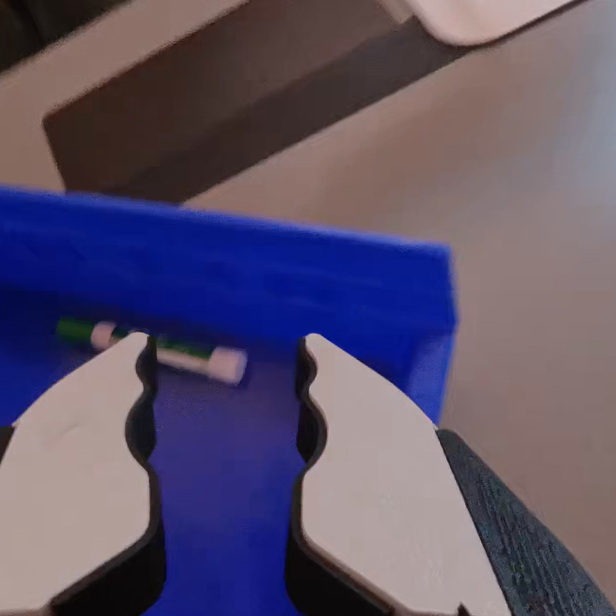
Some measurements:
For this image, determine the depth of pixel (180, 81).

37.1 centimeters

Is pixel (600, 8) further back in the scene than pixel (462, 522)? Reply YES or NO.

YES

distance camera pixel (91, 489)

7.1 centimeters

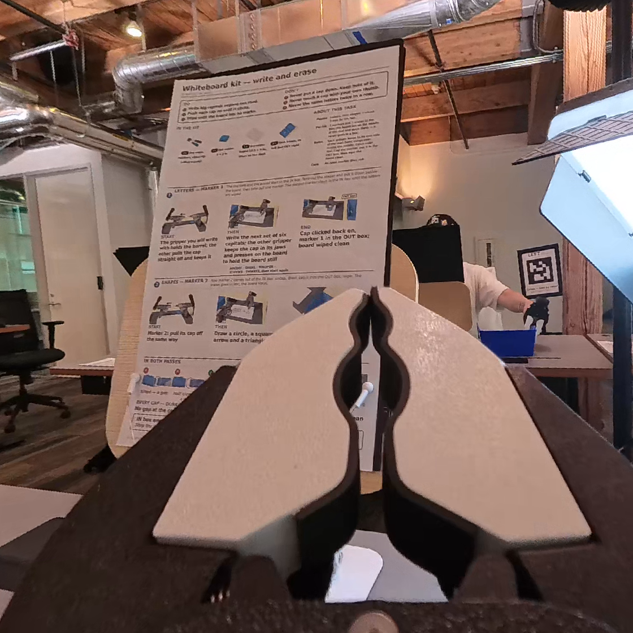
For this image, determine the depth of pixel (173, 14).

429.9 centimeters

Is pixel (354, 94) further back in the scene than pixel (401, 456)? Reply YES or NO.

YES

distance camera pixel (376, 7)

288.9 centimeters

